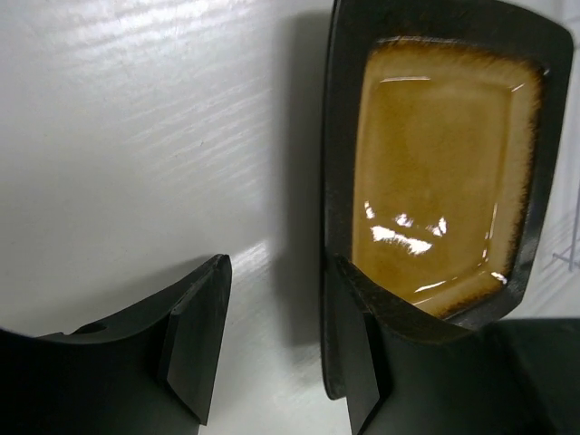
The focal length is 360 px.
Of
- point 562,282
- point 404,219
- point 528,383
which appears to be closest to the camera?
point 528,383

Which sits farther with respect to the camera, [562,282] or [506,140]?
[562,282]

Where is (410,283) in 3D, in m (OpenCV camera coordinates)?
(0.069, 0.035, 0.207)

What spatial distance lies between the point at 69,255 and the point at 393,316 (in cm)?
10.2

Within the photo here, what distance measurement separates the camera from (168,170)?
0.12 meters

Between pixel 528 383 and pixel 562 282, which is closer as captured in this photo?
pixel 528 383

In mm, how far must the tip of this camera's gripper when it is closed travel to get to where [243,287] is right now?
20

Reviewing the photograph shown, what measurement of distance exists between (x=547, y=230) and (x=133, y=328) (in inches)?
14.04

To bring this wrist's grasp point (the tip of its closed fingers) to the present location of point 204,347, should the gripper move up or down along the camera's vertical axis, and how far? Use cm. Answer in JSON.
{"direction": "down", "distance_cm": 2.2}

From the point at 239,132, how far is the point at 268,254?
0.05m

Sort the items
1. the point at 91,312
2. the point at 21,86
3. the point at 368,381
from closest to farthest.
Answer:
the point at 368,381
the point at 21,86
the point at 91,312

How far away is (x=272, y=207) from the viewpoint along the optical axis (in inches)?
5.97

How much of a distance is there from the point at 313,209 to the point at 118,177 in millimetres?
83

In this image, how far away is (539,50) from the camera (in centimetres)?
19.3

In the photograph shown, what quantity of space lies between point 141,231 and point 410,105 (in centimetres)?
13.4

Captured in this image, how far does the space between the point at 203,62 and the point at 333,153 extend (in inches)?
2.19

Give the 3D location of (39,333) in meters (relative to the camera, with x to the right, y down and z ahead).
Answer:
(-0.083, 0.037, 0.115)

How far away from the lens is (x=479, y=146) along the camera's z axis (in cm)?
21.0

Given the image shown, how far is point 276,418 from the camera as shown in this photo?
0.609ft

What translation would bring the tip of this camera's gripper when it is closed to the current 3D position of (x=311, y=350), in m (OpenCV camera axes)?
(0.016, 0.051, 0.037)

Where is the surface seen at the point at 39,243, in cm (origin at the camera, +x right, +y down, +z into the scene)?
(-7.9, 0.6, 10.9)

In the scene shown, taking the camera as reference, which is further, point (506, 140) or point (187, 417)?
point (506, 140)

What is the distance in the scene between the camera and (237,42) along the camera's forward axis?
0.414ft

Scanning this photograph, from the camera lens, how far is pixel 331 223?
0.458ft

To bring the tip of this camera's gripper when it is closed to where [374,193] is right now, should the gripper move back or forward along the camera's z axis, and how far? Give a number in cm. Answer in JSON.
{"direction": "forward", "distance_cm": 2.3}

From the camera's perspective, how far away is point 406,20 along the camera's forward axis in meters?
0.14

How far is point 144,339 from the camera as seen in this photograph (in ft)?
0.22
